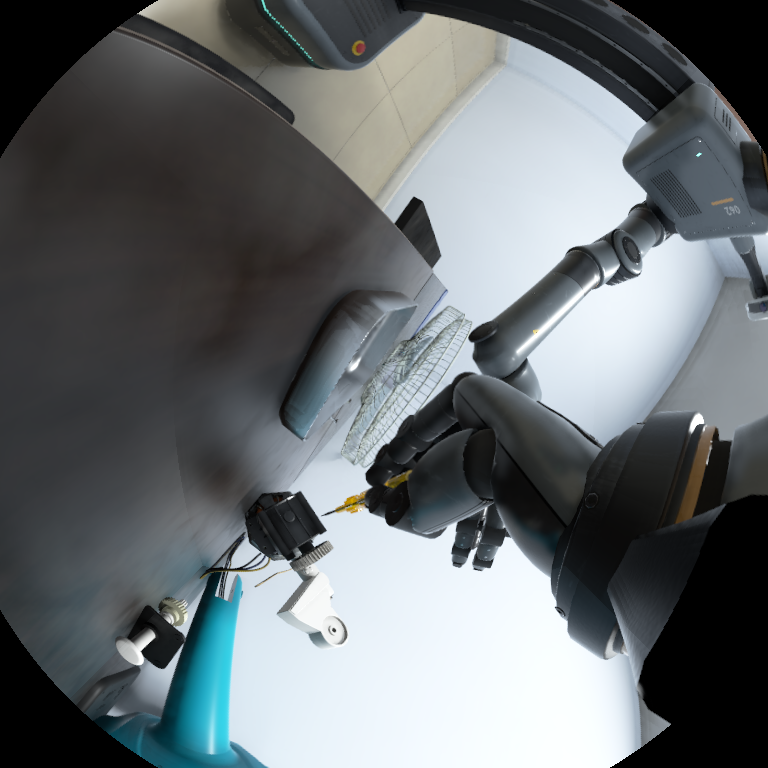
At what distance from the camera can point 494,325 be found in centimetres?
30.4

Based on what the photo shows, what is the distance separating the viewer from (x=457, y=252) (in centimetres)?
147.7

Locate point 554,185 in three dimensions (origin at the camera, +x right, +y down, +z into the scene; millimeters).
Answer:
(1095, -1275, 1141)

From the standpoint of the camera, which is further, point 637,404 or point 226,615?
point 637,404

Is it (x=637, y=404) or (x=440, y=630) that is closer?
(x=440, y=630)

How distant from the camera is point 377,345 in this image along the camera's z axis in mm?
244

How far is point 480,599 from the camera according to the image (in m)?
0.521

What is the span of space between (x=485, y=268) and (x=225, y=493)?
1.699 meters

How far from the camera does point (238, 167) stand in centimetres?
3.0

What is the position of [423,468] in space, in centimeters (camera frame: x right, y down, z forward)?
(1.4, 3.1, 9.4)

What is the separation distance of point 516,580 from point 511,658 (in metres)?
0.291

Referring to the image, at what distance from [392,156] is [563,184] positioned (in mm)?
1117

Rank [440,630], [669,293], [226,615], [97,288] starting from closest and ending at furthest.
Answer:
[97,288] → [226,615] → [440,630] → [669,293]

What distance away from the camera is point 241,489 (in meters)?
0.168

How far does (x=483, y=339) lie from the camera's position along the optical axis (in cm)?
30.1

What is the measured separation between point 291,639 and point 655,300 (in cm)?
247.5

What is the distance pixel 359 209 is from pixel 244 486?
0.623 ft

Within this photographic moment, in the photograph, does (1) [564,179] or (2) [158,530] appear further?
(1) [564,179]

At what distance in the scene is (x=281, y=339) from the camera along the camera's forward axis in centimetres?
9.3

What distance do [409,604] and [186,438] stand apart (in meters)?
0.599

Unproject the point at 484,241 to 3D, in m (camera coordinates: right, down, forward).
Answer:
(0.617, -0.874, 1.409)

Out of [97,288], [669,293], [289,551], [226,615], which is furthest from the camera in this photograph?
[669,293]

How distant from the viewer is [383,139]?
3.316 feet
